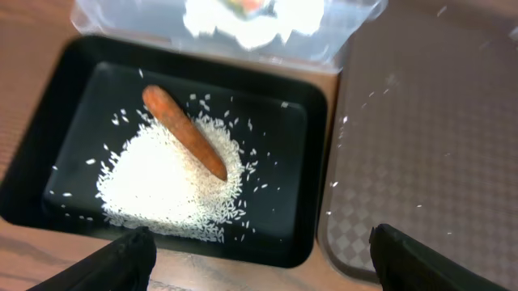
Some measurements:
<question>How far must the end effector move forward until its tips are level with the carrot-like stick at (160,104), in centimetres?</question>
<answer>18.3</answer>
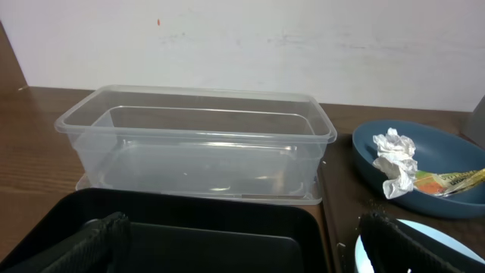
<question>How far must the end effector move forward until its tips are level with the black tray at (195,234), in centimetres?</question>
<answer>13.1</answer>
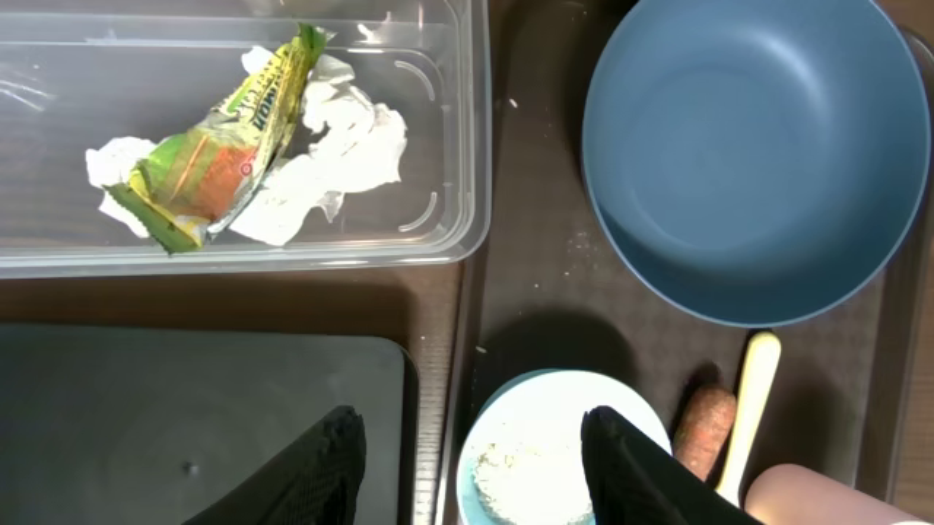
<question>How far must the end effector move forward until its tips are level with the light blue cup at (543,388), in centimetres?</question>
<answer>13.8</answer>
